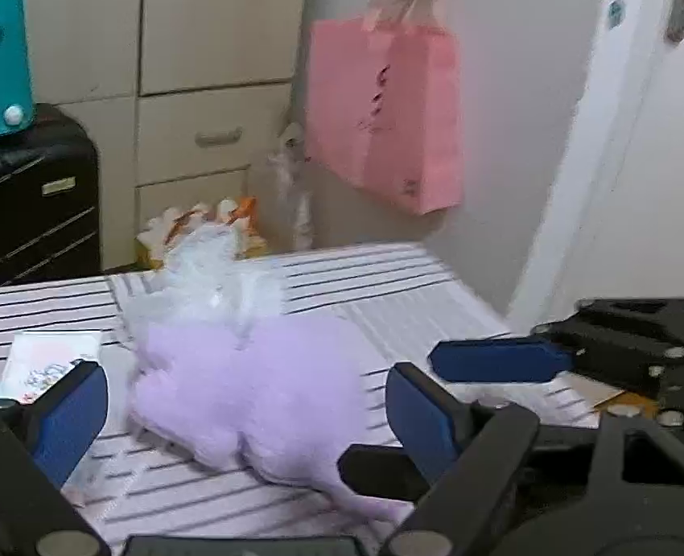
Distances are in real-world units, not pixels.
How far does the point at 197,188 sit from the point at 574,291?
0.76 metres

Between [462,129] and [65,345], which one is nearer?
[65,345]

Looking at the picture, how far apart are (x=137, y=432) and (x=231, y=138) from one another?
3.336 ft

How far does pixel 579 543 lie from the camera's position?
6.2 cm

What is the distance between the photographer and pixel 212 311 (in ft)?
0.88

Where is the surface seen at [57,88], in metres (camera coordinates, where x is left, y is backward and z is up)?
(0.474, -0.897, 0.319)

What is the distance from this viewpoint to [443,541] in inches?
2.57

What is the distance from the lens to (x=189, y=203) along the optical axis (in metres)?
1.22

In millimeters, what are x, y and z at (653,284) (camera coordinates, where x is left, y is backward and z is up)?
(-630, -1093, -23)

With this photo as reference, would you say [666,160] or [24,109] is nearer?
[24,109]

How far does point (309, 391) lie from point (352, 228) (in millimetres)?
896

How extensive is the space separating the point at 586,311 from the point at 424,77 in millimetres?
645

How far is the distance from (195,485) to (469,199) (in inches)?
28.72

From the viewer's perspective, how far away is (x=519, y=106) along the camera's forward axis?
2.539 ft

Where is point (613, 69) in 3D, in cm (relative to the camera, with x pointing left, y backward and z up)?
(-36.3, -69.4, 25.8)

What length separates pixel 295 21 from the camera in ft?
3.70

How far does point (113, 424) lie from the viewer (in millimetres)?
246

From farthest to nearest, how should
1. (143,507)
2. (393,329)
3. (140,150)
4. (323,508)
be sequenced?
1. (140,150)
2. (393,329)
3. (323,508)
4. (143,507)

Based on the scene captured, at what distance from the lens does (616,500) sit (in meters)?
0.07

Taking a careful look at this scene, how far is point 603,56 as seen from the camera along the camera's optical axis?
0.67 metres

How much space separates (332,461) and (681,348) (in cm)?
14.0

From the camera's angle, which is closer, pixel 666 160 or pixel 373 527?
pixel 373 527

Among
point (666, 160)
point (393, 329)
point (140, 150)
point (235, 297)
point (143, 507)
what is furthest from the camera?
point (140, 150)
